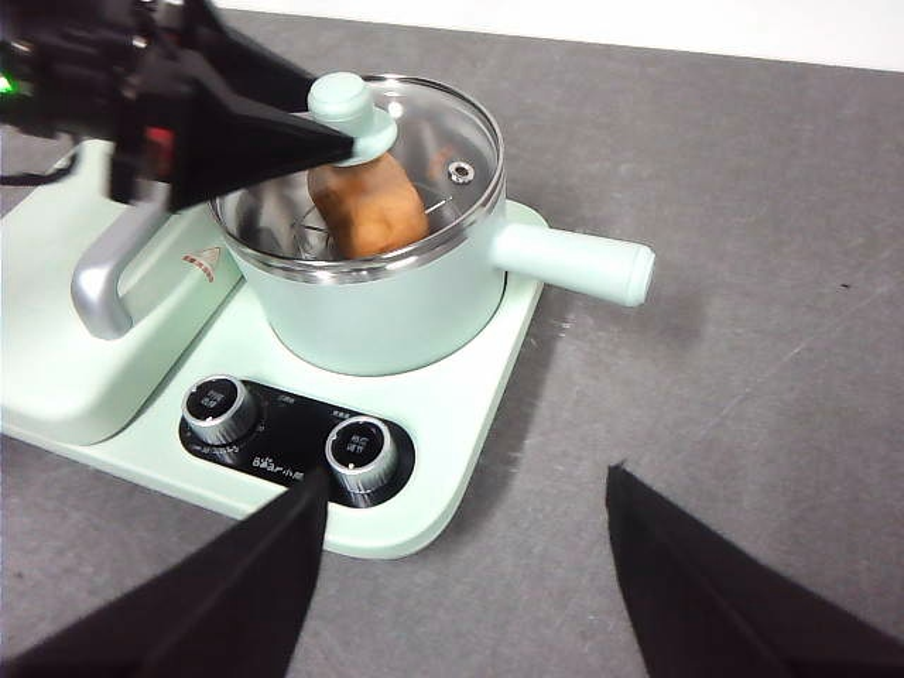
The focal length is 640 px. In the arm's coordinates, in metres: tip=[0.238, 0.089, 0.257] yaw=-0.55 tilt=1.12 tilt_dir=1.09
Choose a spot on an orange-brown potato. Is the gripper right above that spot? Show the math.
Orange-brown potato: at (370, 205)
Spot straight below the gripper: below the image
Offset right in the image ≈ -0.060 m
Offset up in the image ≈ 0.215 m
Image right, in the arm's axes = (cos(yaw), sin(yaw)) = (cos(-0.55), sin(-0.55)) = (0.853, -0.523)
Image up, in the arm's axes = (-sin(yaw), cos(yaw)) = (0.523, 0.853)
Move = offset right × image right + offset up × image up = -0.060 × (0.853, -0.523) + 0.215 × (0.523, 0.853) = (0.061, 0.215) m
New position = tip + move = (0.238, 0.089) + (0.061, 0.215) = (0.299, 0.304) m
Distance to move = √(0.061² + 0.215²) = 0.223 m
Lined up (within 0.02 m)? 0.223 ≥ 0.02, so no
